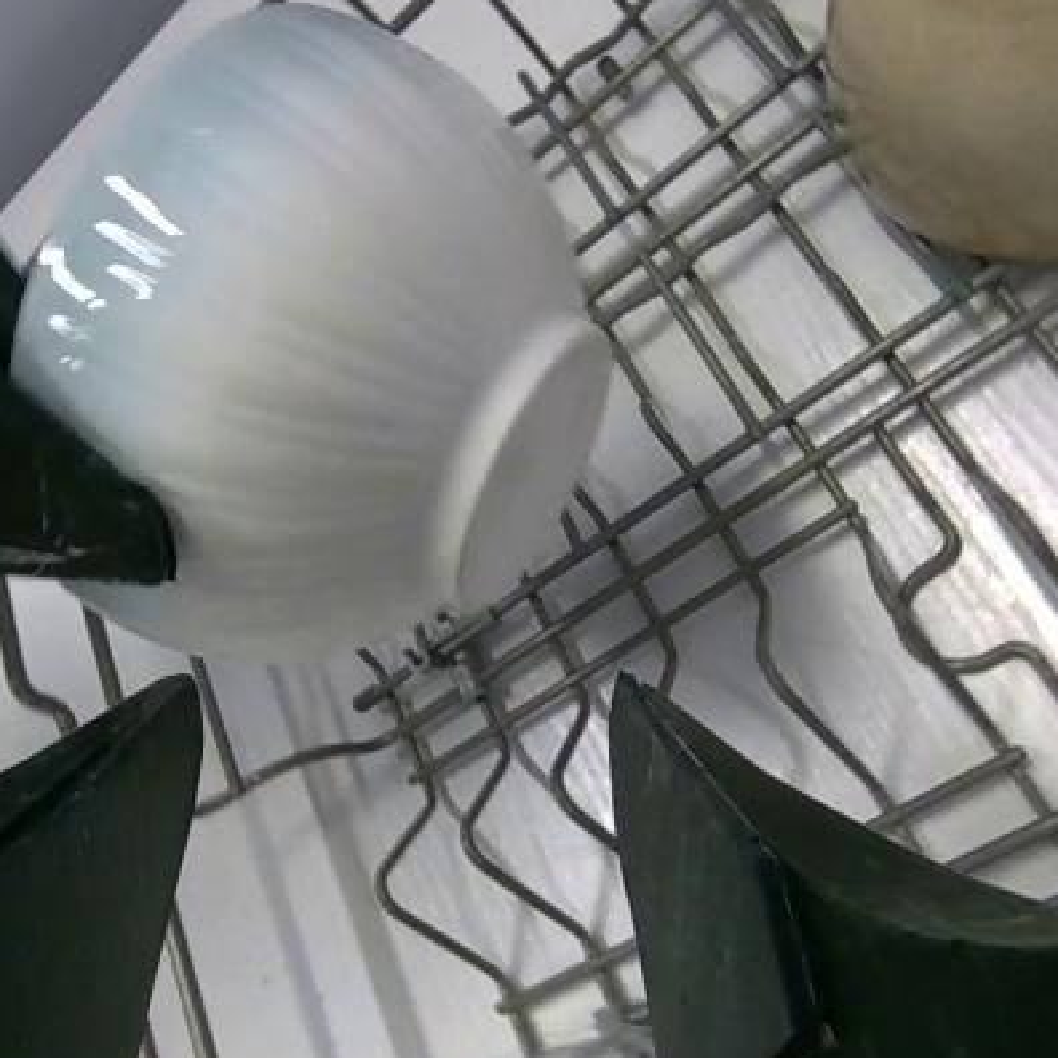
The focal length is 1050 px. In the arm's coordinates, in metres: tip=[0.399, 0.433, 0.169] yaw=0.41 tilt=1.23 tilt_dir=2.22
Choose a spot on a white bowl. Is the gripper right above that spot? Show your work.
White bowl: at (305, 297)
Going straight down, the gripper lands at: (748, 777)
Offset right in the picture ≈ 0.000 m
Offset up in the picture ≈ 0.053 m
Picture right, in the arm's axes = (cos(yaw), sin(yaw)) = (cos(0.41), sin(0.41)) = (0.917, 0.399)
Picture up, in the arm's axes = (-sin(yaw), cos(yaw)) = (-0.399, 0.917)
Move = offset right × picture right + offset up × picture up = 0.000 × (0.917, 0.399) + 0.053 × (-0.399, 0.917) = (-0.021, 0.049) m
New position = tip + move = (0.399, 0.433) + (-0.021, 0.049) = (0.378, 0.482) m
Distance to move = √((-0.021)² + 0.049²) = 0.053 m
Lined up (within 0.02 m)? 0.053 ≥ 0.02, so no
